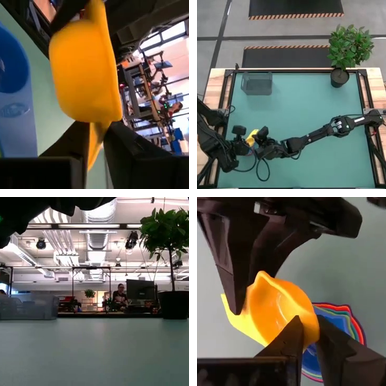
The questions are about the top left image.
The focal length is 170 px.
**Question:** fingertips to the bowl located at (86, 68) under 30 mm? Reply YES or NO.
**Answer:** NO

